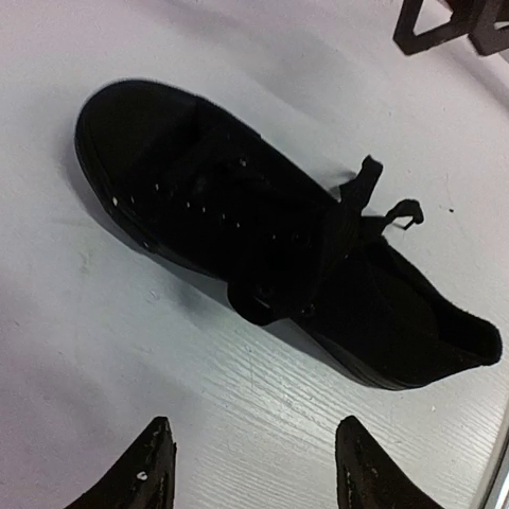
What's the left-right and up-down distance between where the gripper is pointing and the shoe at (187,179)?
left 33 mm, then up 46 mm

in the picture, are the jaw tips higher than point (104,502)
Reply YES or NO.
YES

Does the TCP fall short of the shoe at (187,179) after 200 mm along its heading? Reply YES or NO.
NO

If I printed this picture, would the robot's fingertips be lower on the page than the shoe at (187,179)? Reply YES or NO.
YES

